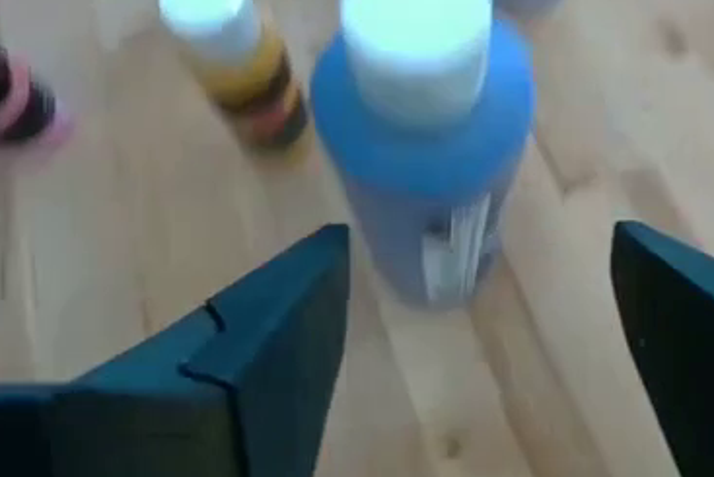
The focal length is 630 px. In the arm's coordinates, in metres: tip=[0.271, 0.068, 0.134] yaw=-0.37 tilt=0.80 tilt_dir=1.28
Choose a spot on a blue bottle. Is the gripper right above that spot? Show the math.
Blue bottle: at (423, 123)
Going straight down, the gripper lands at: (490, 356)
Offset right in the image ≈ -0.011 m
Offset up in the image ≈ 0.021 m
Image right, in the arm's axes = (cos(yaw), sin(yaw)) = (cos(-0.37), sin(-0.37)) = (0.932, -0.362)
Image up, in the arm's axes = (-sin(yaw), cos(yaw)) = (0.362, 0.932)
Move = offset right · image right + offset up · image up = -0.011 · (0.932, -0.362) + 0.021 · (0.362, 0.932) = (-0.003, 0.024) m
New position = tip + move = (0.271, 0.068) + (-0.003, 0.024) = (0.268, 0.092) m
Length of the move = √((-0.003)² + 0.024²) = 0.024 m
Lined up (within 0.02 m)? 0.024 ≥ 0.02, so no
